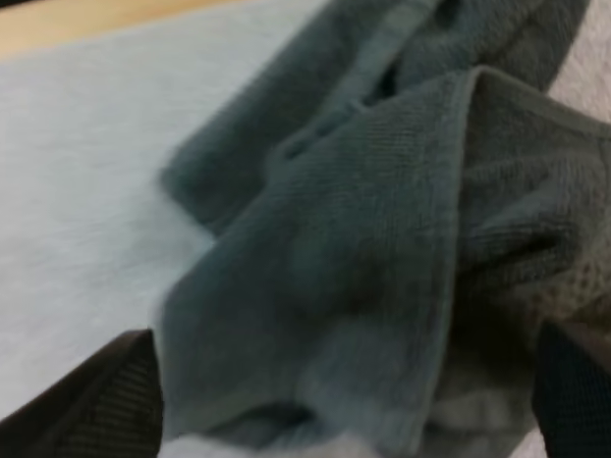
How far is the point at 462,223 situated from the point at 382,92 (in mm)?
77

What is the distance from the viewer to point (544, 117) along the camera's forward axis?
232 mm

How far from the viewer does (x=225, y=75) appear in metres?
0.331

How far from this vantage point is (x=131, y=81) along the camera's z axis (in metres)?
0.347

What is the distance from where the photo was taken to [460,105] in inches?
8.31

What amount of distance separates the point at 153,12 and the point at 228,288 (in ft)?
0.703

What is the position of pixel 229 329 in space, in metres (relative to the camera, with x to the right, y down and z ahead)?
(-0.028, 0.037, 0.221)

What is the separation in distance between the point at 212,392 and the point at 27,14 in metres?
0.296

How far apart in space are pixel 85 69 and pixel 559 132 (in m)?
0.268

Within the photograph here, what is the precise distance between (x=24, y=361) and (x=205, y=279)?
5.54 inches

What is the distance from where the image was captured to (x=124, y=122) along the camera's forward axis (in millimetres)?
339

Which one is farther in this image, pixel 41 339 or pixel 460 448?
pixel 41 339

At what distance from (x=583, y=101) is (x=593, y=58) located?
0.023 meters

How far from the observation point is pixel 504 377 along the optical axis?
22.3 cm

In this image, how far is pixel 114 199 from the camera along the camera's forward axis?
324 millimetres

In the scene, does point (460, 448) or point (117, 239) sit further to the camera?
point (117, 239)

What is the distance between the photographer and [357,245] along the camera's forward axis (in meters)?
0.278

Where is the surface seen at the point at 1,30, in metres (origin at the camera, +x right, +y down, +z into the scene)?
(-0.196, -0.128, 0.392)

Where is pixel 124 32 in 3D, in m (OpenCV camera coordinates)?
(-0.108, -0.117, 0.361)

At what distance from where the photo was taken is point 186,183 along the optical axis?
10.75 inches

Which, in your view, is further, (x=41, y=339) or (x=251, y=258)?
(x=41, y=339)
